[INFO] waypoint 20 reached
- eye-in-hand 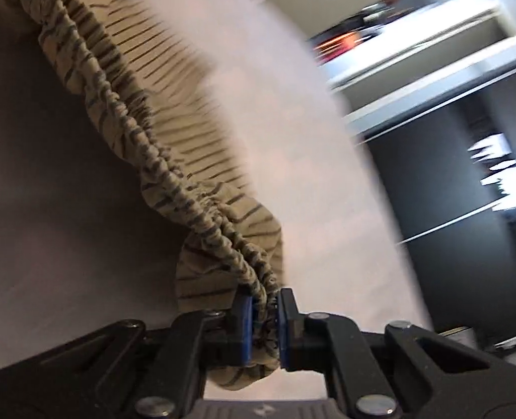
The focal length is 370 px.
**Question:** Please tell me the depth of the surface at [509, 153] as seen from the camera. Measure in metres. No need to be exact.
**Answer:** 2.0

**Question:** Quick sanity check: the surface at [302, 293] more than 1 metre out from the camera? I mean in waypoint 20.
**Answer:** no

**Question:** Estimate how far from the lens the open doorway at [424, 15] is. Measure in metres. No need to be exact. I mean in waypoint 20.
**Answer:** 3.2

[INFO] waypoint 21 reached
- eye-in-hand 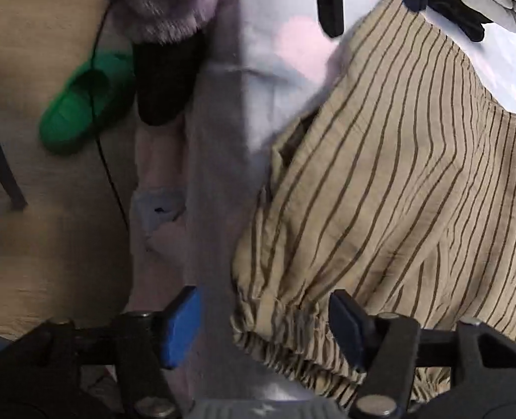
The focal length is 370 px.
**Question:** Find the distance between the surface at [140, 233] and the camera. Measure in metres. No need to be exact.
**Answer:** 0.4

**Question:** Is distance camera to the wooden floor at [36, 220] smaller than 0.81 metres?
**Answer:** yes

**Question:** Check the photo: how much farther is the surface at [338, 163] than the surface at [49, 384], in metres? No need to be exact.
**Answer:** 0.2

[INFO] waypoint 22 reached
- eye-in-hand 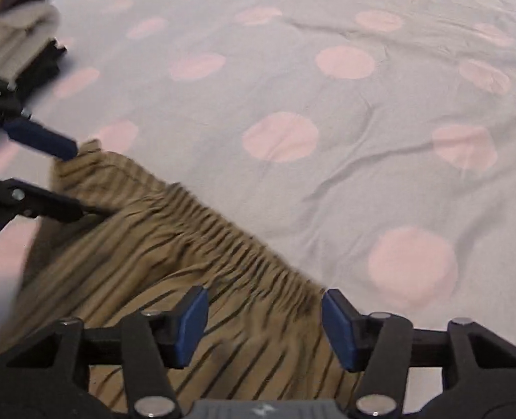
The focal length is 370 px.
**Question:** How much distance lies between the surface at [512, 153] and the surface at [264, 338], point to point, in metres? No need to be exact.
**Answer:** 0.3

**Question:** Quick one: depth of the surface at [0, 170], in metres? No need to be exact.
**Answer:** 0.4

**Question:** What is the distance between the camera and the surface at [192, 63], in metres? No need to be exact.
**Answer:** 0.4

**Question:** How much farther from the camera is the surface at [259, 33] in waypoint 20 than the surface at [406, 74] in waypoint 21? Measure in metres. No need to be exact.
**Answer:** 0.7

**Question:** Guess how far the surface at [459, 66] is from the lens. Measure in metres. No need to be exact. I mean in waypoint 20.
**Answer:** 2.1

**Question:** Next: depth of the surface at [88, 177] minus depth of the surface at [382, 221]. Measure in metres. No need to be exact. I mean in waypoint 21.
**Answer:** 0.4

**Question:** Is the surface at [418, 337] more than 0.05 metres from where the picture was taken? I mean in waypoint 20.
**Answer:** yes

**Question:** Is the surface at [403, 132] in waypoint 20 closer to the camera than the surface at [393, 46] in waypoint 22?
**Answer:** no

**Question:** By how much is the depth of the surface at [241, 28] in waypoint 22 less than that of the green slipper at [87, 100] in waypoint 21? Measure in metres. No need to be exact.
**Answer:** 0.2

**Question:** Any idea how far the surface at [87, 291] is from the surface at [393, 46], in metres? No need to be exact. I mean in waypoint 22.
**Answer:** 0.4

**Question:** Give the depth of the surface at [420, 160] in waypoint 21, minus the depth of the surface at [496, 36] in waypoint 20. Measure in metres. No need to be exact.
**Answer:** -2.9

